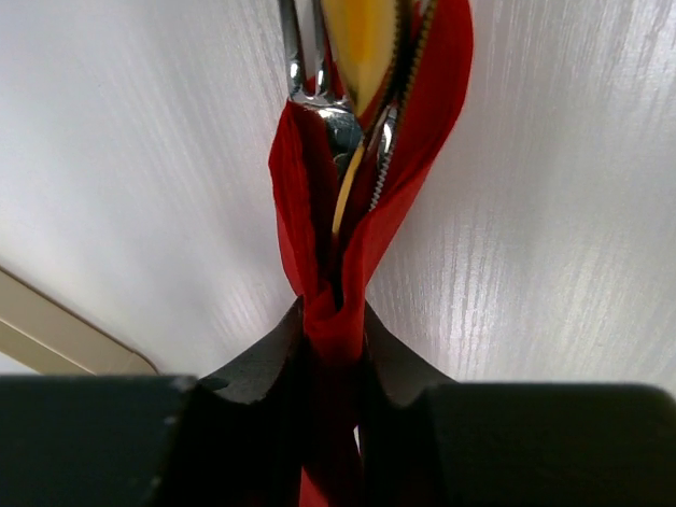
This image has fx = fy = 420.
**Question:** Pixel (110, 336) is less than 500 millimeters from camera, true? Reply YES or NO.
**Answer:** YES

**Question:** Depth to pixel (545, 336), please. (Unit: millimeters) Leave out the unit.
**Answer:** 145

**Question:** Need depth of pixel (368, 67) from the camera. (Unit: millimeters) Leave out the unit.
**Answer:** 92

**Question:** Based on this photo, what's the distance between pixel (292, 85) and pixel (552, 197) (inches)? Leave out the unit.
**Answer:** 2.9

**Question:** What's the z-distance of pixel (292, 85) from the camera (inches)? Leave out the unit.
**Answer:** 4.0

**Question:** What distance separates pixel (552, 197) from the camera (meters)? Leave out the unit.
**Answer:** 0.110

